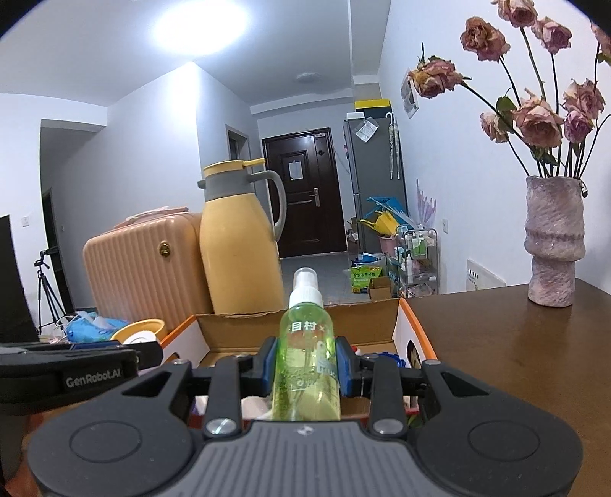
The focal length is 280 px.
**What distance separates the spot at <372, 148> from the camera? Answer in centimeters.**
It's 269.7 cm away.

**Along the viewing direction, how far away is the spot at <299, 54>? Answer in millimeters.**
The depth is 2588 mm.

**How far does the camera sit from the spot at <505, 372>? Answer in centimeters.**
27.5 cm.

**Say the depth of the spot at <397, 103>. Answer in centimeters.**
I'd estimate 229.5 cm.

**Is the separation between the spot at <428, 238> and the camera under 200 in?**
Yes.

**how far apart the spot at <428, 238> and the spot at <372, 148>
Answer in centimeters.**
About 138.6 cm, straight-line.

